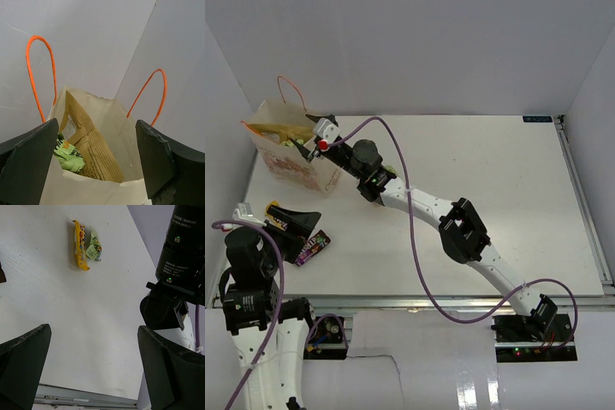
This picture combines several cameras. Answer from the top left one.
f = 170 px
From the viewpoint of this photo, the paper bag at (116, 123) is 352mm away.
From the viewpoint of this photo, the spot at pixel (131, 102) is 592mm away.
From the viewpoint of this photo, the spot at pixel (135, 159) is 268mm away.
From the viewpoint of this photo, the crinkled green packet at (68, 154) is 202mm away.
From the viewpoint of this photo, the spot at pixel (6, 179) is 71mm away.
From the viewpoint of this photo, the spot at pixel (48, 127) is 124mm away.
